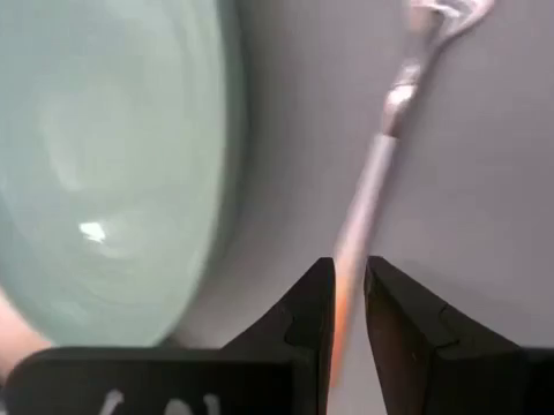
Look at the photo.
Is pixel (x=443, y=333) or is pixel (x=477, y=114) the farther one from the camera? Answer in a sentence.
It's pixel (x=477, y=114).
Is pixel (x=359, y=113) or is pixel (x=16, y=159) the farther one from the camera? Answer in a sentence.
It's pixel (x=16, y=159).
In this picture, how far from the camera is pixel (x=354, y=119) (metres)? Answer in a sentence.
The depth is 0.124 metres.
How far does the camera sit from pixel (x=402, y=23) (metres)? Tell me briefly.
Looks like 0.109 metres.
